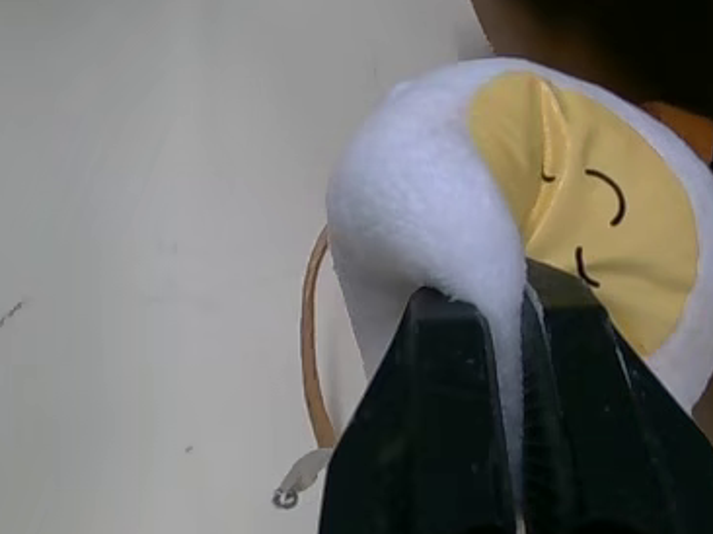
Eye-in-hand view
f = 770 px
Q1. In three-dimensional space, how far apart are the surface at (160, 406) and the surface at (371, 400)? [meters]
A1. 0.151 m

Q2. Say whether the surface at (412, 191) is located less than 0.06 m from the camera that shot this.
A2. no

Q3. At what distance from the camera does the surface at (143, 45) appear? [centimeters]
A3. 25.9 cm

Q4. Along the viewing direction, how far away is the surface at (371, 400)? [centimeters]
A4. 7.1 cm

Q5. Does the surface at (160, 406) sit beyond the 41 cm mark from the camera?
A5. no

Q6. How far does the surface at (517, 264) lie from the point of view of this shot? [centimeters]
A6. 8.5 cm

